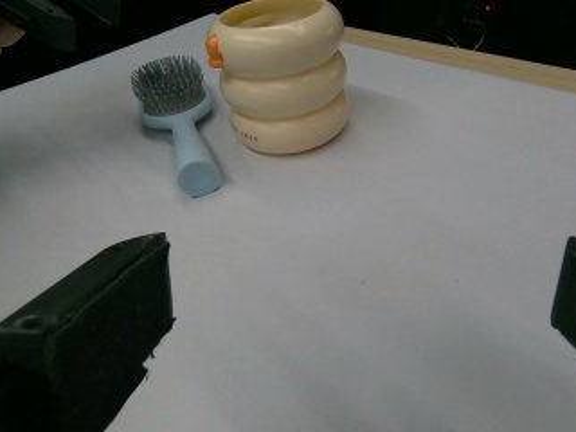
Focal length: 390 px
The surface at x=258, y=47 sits 0.261 metres from the camera.
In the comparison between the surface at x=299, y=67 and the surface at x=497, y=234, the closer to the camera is the surface at x=497, y=234.
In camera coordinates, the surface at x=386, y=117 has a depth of 0.342 metres.
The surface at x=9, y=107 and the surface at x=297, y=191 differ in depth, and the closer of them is the surface at x=297, y=191.
